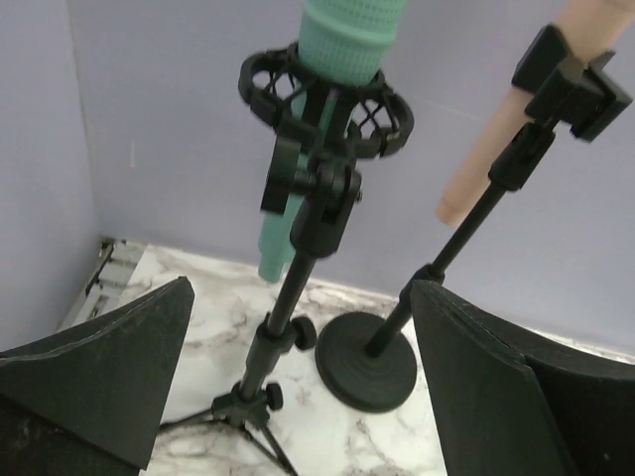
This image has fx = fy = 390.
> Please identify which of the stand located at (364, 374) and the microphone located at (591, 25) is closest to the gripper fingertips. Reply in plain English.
In the comparison of the stand located at (364, 374) and the microphone located at (591, 25), the gripper's nearest is the microphone.
